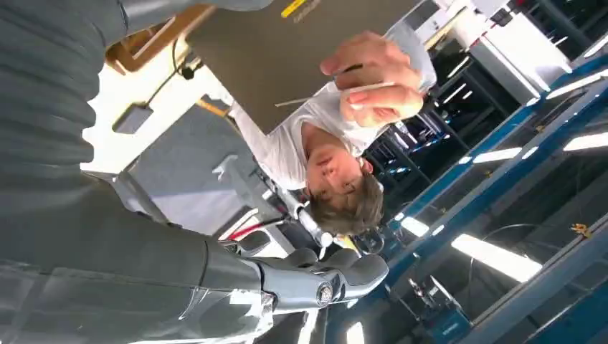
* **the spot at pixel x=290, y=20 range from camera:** 18.3 inches
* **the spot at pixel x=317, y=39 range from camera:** 17.7 inches
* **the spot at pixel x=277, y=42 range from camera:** 18.1 inches
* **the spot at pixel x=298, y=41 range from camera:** 17.9 inches
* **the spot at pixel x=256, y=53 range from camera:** 18.2 inches
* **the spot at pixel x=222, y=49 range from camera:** 18.8 inches
